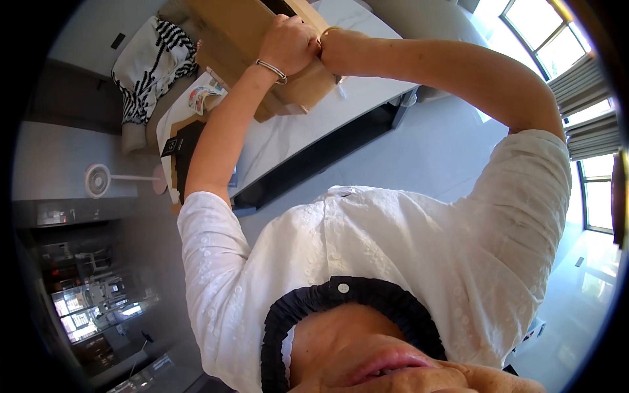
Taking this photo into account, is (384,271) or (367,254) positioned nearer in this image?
(384,271)

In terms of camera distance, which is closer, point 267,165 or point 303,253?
point 303,253

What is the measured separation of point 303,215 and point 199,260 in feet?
0.475

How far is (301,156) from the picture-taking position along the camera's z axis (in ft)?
4.360

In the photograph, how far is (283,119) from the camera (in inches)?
26.64

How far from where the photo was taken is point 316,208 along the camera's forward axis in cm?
28.5

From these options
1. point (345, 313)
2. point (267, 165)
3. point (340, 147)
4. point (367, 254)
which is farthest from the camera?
point (340, 147)

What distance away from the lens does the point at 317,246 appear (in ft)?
0.745

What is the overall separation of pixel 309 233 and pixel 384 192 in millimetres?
123

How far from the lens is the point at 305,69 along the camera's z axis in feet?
0.924

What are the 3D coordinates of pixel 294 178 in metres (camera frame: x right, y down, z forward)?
(-0.182, -0.135, 1.388)

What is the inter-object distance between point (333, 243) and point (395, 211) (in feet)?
0.280

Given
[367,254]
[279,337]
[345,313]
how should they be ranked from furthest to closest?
[367,254]
[345,313]
[279,337]

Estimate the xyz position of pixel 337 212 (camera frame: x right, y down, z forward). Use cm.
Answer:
(2.3, 2.0, 27.7)

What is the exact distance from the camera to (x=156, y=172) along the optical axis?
70.83 inches

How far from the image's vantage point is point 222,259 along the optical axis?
19.3cm

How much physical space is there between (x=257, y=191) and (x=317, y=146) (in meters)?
0.508

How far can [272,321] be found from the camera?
139 millimetres

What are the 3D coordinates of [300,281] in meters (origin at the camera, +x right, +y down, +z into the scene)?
(-0.019, 0.078, 0.176)

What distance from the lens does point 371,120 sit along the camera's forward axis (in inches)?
47.81

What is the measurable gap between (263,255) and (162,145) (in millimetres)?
1101

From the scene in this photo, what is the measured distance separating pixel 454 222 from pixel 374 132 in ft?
3.921

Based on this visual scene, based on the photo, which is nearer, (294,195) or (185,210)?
(185,210)
